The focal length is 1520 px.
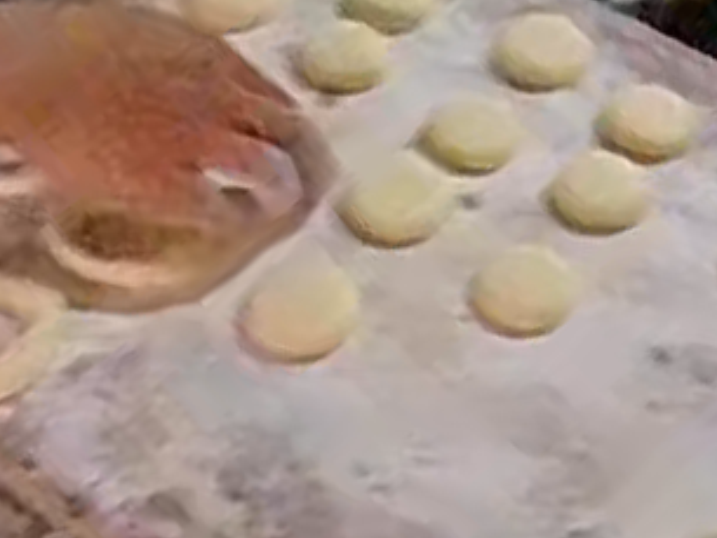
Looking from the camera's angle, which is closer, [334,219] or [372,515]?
[372,515]

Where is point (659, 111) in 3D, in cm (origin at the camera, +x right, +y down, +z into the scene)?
(15.5, -8.1, 77.6)

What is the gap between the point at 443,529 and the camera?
62.4 cm

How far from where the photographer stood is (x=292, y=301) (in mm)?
691

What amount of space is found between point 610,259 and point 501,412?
106 millimetres

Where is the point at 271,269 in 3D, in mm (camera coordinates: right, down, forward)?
(-39, 0, 696)

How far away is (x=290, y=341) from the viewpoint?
2.231ft

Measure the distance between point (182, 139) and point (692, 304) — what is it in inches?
9.81

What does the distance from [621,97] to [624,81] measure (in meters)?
0.012

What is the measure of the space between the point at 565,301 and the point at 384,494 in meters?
0.137

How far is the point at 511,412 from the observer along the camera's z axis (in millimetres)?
667

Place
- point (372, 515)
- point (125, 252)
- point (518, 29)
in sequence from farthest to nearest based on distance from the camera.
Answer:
point (518, 29) > point (125, 252) > point (372, 515)

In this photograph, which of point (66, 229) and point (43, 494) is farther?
point (66, 229)

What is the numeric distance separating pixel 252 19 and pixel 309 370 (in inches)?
9.08

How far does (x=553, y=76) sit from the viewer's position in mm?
798

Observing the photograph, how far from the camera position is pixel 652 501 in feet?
2.086

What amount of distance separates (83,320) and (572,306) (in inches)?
8.76

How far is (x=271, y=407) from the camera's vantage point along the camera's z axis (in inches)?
26.06

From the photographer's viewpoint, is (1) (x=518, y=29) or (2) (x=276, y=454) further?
(1) (x=518, y=29)

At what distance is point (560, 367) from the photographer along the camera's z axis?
0.685m

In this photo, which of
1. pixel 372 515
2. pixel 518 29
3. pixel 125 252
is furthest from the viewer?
pixel 518 29

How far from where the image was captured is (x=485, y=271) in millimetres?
715

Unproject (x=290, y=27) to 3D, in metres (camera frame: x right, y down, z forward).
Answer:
(-0.036, -0.128, 0.813)
